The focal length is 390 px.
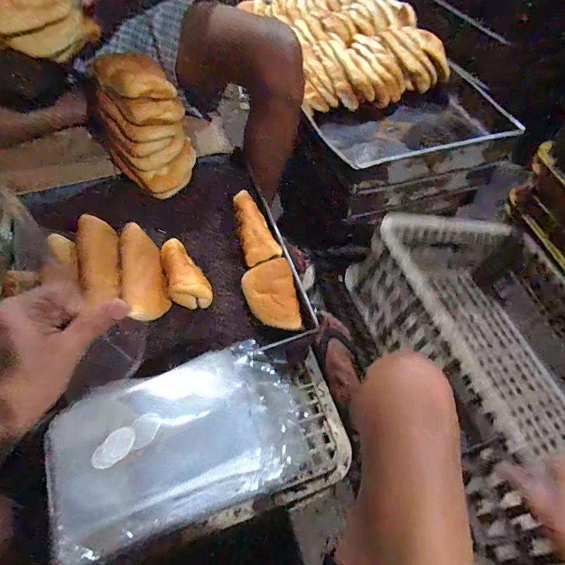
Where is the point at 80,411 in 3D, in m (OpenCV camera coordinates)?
(-0.252, 0.161, 0.482)

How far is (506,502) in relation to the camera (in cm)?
44.1

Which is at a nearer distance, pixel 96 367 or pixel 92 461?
pixel 92 461

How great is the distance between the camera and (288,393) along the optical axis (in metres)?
0.567

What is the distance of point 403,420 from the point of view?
0.363 m

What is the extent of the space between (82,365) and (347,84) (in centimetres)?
76.0

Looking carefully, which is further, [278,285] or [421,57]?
[421,57]

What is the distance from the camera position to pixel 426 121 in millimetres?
835

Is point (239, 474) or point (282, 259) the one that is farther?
point (282, 259)

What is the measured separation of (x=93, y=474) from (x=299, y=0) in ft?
3.848

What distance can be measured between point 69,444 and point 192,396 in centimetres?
15.0

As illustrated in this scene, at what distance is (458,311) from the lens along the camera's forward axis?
75.8 centimetres

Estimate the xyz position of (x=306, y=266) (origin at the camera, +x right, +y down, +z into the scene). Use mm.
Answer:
(57, -39, 930)

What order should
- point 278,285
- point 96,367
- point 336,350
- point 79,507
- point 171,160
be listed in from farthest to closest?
point 336,350
point 171,160
point 278,285
point 96,367
point 79,507

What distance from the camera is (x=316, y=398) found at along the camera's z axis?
0.584m

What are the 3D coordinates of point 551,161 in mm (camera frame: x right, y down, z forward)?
(561, -252, 803)

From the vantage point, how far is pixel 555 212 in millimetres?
804

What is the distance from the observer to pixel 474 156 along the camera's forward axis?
72.3cm

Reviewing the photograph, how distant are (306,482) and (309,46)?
0.900 meters

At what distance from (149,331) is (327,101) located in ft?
2.051

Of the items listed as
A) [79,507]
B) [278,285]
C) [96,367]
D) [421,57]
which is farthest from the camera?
[421,57]

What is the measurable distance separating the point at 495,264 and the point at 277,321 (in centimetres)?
53.7

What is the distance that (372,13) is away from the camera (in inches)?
37.20
